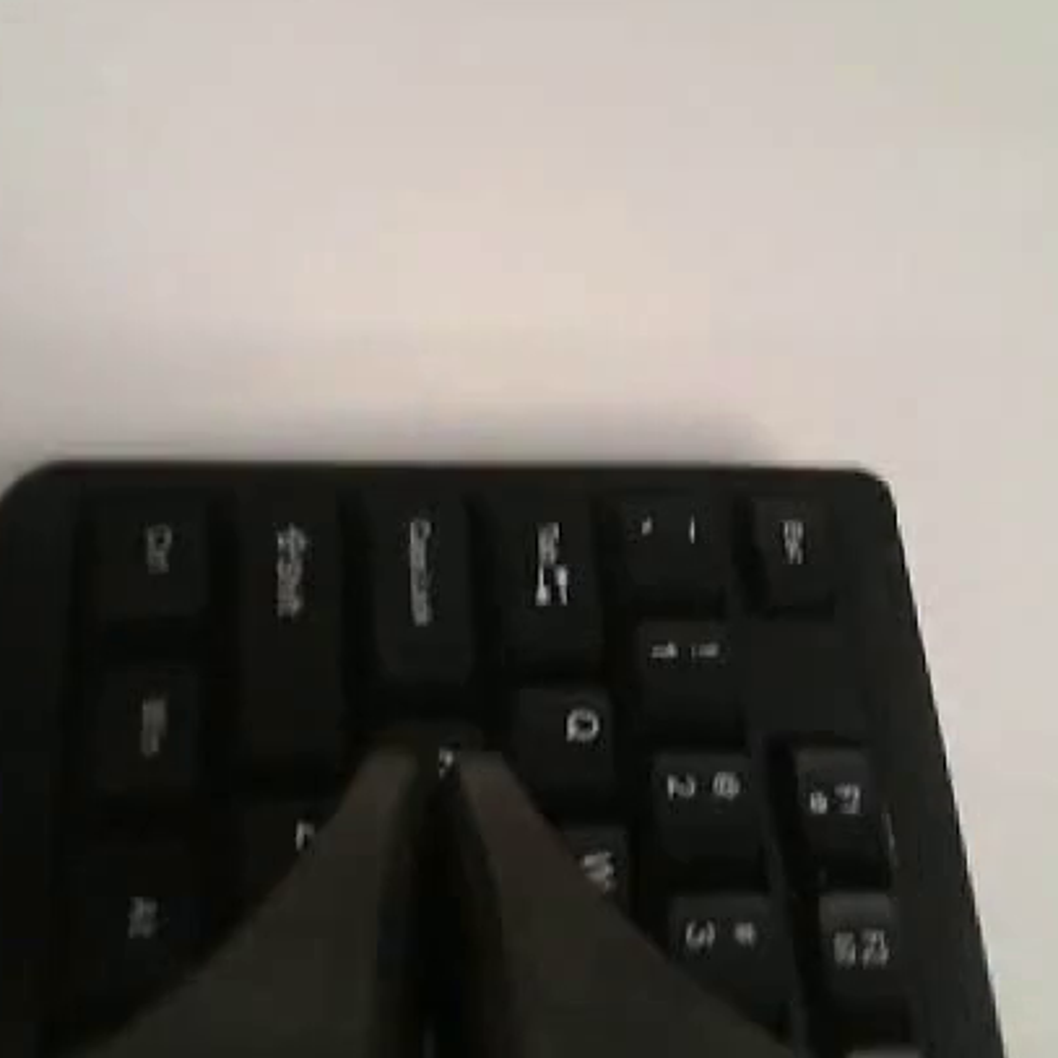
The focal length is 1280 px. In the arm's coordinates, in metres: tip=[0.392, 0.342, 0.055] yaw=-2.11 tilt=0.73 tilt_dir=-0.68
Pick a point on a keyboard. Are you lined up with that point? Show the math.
Keyboard: at (682, 645)
Where the gripper would land if lowered straight down: (359, 955)
Error right in the picture ≈ 0.043 m
Error up in the picture ≈ 0.042 m
Picture right, in the arm's axes = (cos(yaw), sin(yaw)) = (cos(-2.11), sin(-2.11)) = (-0.513, -0.858)
Picture up, in the arm's axes = (-sin(yaw), cos(yaw)) = (0.858, -0.513)
Move = error right × picture right + error up × picture up = 0.043 × (-0.513, -0.858) + 0.042 × (0.858, -0.513) = (0.014, -0.058) m
Goal = tip + move = (0.392, 0.342) + (0.014, -0.058) = (0.406, 0.284) m
Length of the move = √(0.014² + (-0.058)²) = 0.060 m
Lined up (within 0.02 m)? 0.060 ≥ 0.02, so no
